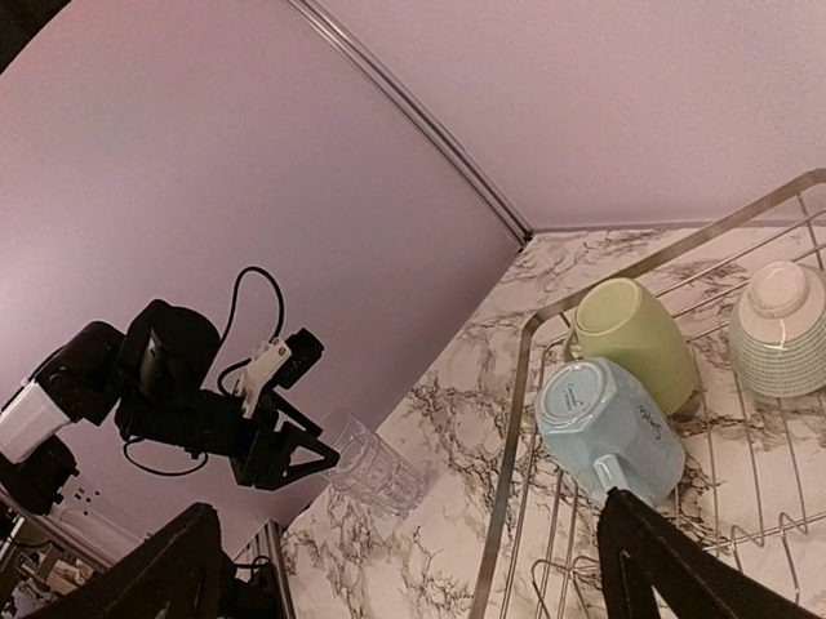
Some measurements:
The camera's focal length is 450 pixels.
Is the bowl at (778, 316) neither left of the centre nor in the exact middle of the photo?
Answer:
yes
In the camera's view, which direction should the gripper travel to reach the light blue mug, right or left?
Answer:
right
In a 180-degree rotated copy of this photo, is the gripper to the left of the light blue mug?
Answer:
no
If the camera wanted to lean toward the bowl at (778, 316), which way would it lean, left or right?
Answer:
right
